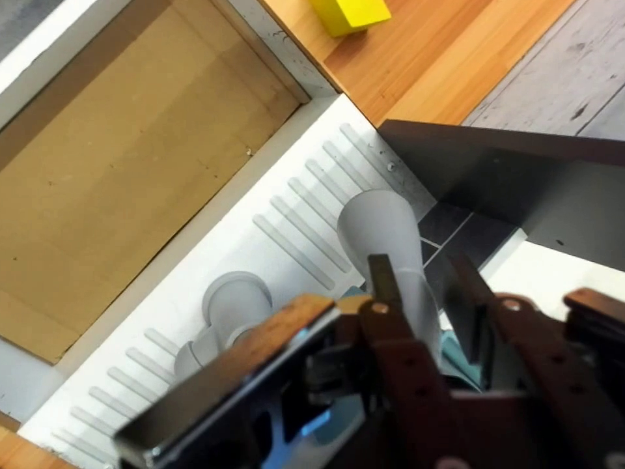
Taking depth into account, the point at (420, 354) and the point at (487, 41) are 32.6cm apart.
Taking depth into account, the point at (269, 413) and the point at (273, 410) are 0.1cm apart.
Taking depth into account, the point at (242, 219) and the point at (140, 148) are 12.7cm apart.
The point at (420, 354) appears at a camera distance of 10.1cm.
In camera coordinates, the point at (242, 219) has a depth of 34.7cm.
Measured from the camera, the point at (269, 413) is 9.2cm away.
